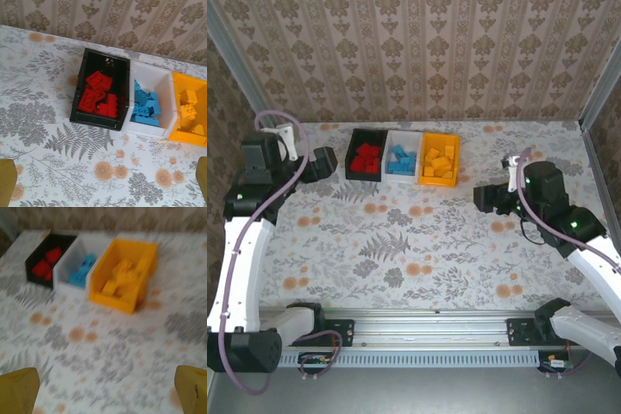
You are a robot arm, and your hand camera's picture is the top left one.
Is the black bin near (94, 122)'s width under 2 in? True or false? false
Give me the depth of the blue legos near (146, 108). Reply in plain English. 18.8 in.
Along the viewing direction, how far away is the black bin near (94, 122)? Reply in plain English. Looks like 16.1 in.
